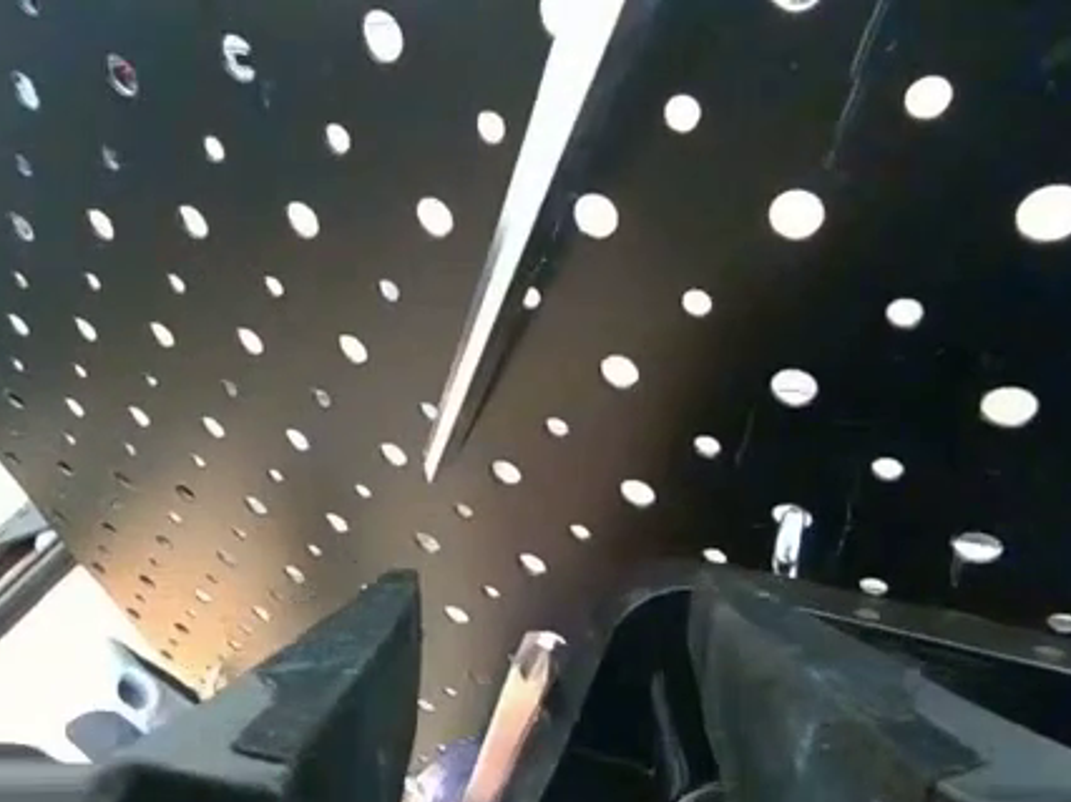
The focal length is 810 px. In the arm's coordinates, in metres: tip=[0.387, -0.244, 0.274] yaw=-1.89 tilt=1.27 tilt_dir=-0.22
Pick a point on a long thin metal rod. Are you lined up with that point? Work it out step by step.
Long thin metal rod: at (504, 227)
Going straight down, the gripper lands at: (594, 683)
Offset right in the image ≈ 0.006 m (measured parallel to the ground, though from here the point appears left of the landing spot)
Offset up in the image ≈ 0.020 m
Image right, in the arm's axes = (cos(yaw), sin(yaw)) = (cos(-1.89), sin(-1.89)) = (-0.314, -0.949)
Image up, in the arm's axes = (-sin(yaw), cos(yaw)) = (0.949, -0.314)
Move = offset right × image right + offset up × image up = 0.006 × (-0.314, -0.949) + 0.020 × (0.949, -0.314) = (0.017, -0.012) m
New position = tip + move = (0.387, -0.244) + (0.017, -0.012) = (0.404, -0.256) m
Length of the move = √(0.017² + (-0.012)²) = 0.021 m
Lined up (within 0.02 m)? 0.021 ≥ 0.02, so no
